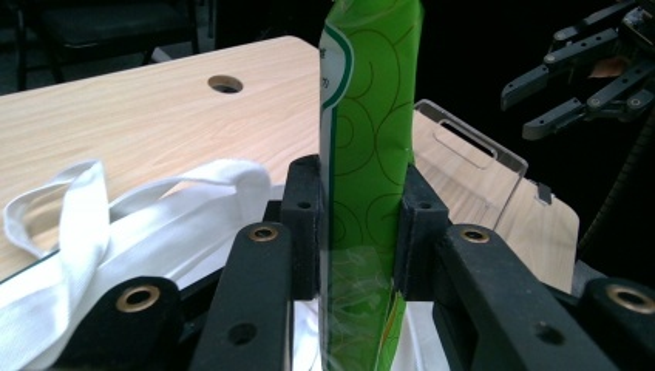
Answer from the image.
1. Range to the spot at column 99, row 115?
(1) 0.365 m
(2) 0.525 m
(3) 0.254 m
1
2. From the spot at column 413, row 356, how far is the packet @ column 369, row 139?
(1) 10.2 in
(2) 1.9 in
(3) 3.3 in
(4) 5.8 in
1
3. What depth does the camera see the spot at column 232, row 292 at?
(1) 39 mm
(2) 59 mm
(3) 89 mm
2
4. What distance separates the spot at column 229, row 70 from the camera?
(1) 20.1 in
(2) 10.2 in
1
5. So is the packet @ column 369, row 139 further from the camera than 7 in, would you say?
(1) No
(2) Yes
1
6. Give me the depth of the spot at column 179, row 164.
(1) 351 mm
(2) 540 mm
1
